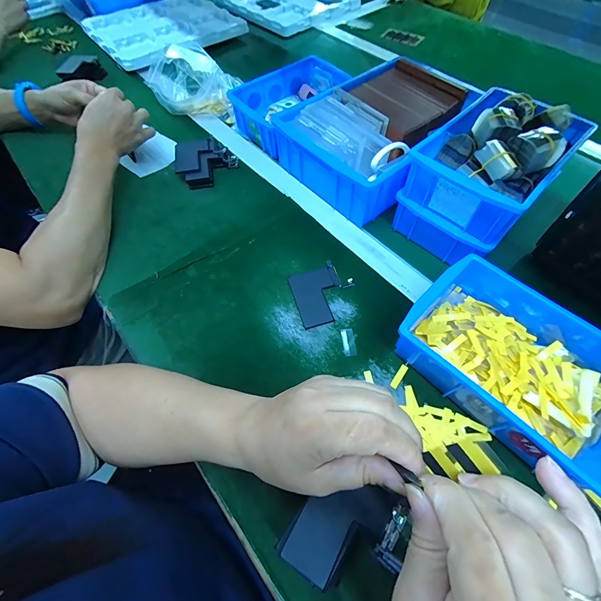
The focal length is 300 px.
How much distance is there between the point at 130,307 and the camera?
0.375 metres

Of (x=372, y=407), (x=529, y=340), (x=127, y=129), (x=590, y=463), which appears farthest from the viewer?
(x=127, y=129)

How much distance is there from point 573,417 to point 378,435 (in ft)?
0.807

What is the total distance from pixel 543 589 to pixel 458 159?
38.6 centimetres

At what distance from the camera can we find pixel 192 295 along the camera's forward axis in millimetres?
386

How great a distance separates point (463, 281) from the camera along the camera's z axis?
36.7 cm

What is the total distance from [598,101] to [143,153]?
0.975 meters

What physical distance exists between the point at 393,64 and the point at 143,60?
1.830 ft

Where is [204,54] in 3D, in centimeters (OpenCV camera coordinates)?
(-17.0, -43.6, 53.4)

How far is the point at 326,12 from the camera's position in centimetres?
82.4

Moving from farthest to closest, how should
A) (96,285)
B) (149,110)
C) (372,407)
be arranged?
(149,110)
(96,285)
(372,407)

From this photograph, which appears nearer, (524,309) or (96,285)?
(524,309)

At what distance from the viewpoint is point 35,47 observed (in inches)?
31.75

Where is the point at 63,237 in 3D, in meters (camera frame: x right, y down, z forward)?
(-0.275, -0.073, 0.349)

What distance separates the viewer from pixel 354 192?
0.402 metres

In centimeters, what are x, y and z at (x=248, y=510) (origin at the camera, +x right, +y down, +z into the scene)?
(-4.6, 18.9, 27.1)

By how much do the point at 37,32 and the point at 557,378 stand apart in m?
1.326

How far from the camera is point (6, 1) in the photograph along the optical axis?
2.290 feet

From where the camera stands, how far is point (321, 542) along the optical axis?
218 mm

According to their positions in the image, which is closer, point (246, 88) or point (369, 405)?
point (369, 405)

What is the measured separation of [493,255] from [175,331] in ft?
1.768

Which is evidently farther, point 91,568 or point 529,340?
point 529,340

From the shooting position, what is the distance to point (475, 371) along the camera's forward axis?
0.999ft
